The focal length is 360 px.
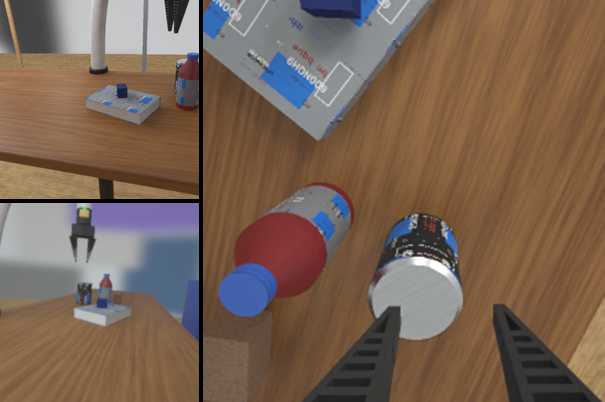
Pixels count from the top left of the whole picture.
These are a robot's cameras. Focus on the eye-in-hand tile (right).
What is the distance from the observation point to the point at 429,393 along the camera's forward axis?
0.439m

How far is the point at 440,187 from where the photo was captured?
364 mm

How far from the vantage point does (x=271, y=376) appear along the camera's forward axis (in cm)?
45.2

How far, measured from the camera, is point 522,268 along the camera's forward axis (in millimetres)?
381

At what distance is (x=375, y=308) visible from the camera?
0.284m

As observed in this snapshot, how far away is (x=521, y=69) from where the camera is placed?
324mm
